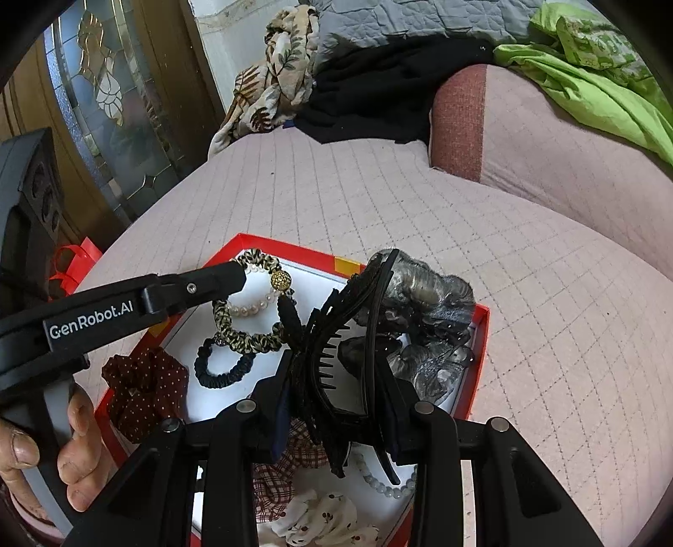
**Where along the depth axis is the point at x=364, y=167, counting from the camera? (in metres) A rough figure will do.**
around 0.38 m

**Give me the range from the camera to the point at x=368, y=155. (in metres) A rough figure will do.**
around 0.40 m

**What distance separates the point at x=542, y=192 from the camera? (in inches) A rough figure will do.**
around 12 in

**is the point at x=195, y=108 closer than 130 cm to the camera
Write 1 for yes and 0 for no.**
1

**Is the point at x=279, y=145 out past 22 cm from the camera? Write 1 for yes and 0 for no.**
1

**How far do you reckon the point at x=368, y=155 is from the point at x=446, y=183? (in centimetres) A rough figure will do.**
around 14 cm

